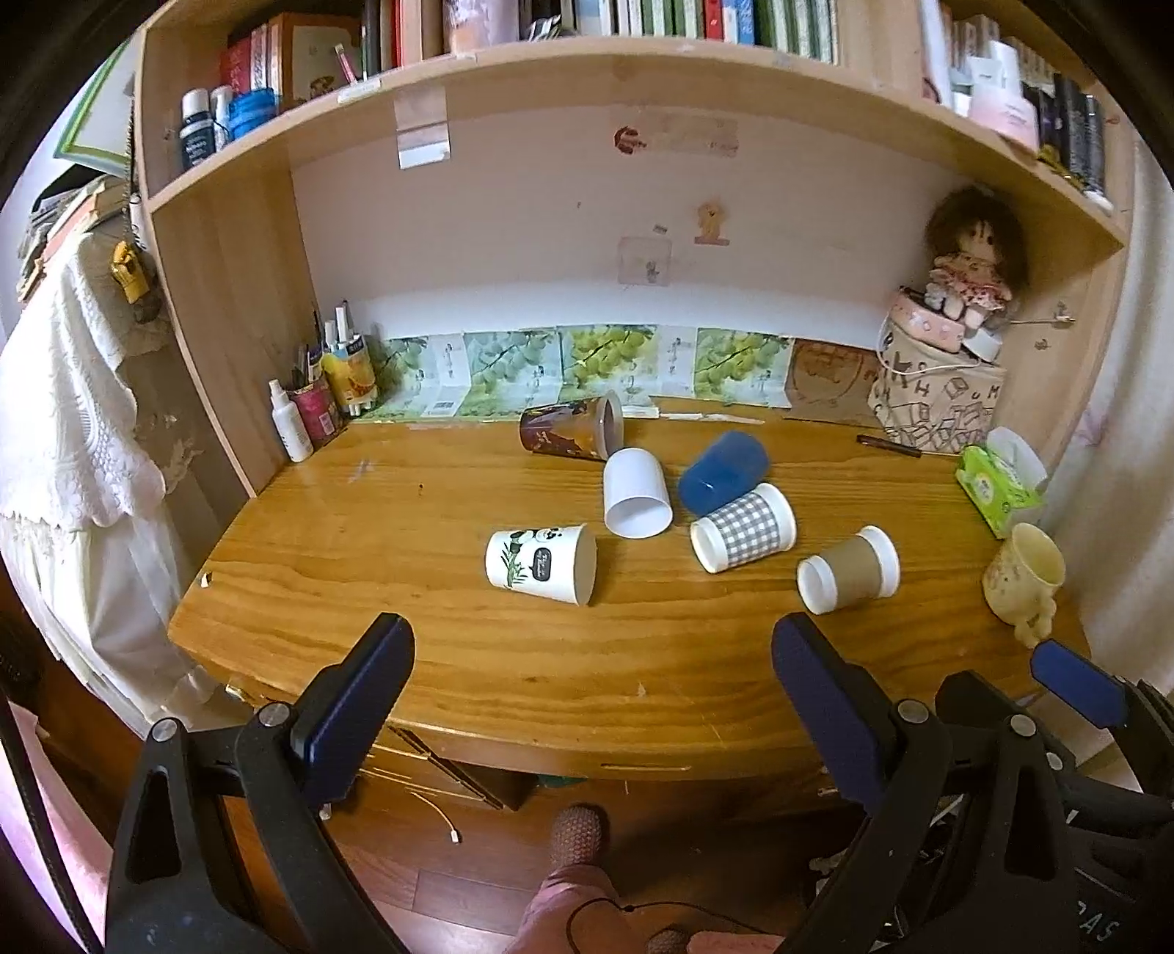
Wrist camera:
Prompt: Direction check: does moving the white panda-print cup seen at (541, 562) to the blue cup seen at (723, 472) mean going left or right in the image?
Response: right

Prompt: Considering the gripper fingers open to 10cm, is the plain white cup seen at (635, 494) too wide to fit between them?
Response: no

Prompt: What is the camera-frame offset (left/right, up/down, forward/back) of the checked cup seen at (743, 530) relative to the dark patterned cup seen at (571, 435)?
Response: right by 15.9cm, down by 9.9cm, back by 12.9cm

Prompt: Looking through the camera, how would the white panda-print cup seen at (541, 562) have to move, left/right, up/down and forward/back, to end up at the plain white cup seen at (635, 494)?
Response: right by 8.3cm, up by 5.5cm, forward by 6.0cm

